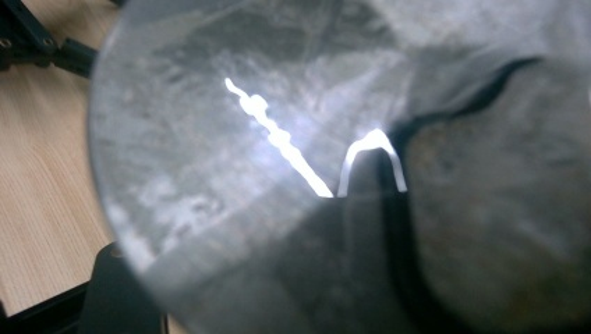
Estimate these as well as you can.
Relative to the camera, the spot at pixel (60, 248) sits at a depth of one hundred sixty-seven millimetres.
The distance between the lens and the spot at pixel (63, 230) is one hundred seventy-two millimetres.
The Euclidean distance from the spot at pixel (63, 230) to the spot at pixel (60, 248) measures ten millimetres.
